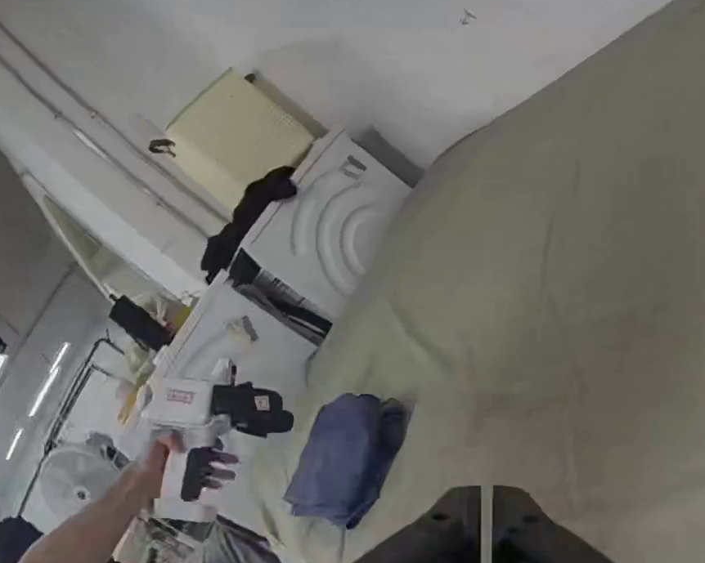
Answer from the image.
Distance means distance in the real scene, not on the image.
I'd like to know the distance between the spot at pixel (358, 81) and the spot at pixel (212, 46).
=> about 2.4 ft
I'd like to know the distance between the spot at pixel (611, 19) and the spot at pixel (359, 479).
=> about 3.5 ft
I'd like to know the distance between the spot at pixel (455, 158) and the spot at pixel (224, 121).
=> about 2.9 ft
I need to know which of the spot at pixel (212, 46) and the spot at pixel (455, 158) is farther from the camera.
=> the spot at pixel (212, 46)
